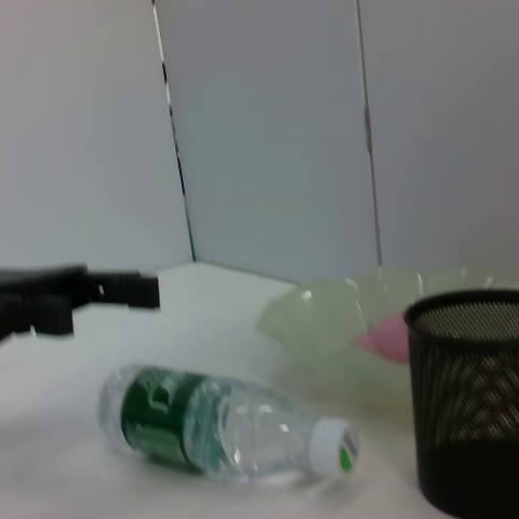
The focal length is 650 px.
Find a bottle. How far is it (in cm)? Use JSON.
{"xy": [221, 427], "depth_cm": 39.3}
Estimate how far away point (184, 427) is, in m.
0.403
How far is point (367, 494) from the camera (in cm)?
37.8
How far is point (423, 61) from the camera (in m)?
0.584
